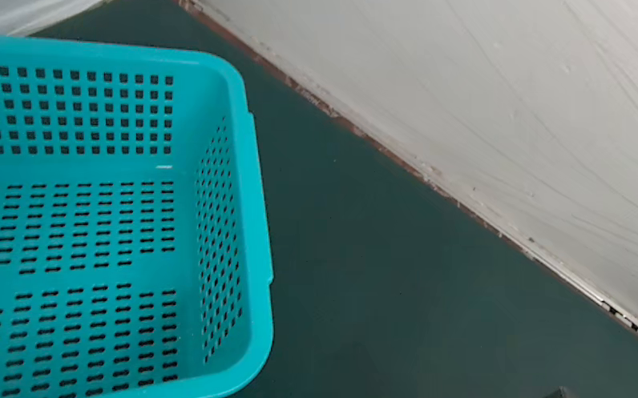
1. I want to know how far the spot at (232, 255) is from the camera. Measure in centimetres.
41.4
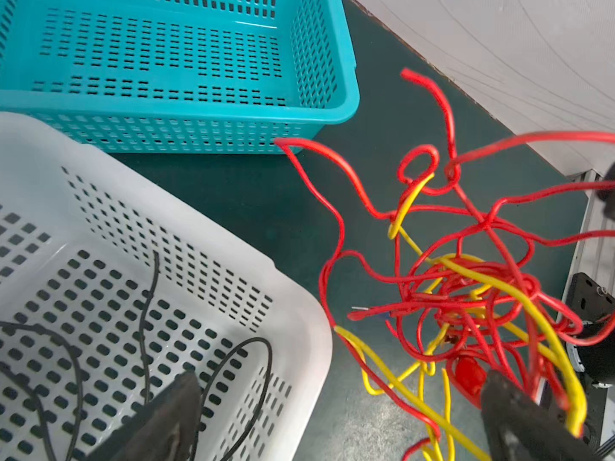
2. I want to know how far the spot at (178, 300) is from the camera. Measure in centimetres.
27.0
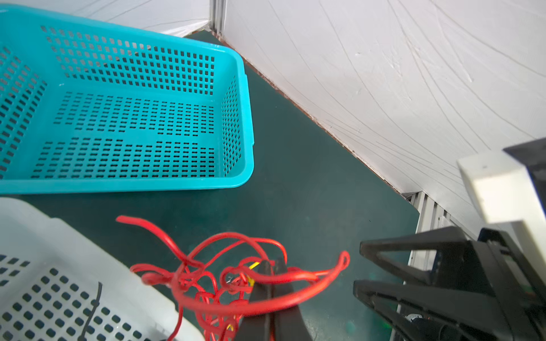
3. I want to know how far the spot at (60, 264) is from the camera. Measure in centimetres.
24.0
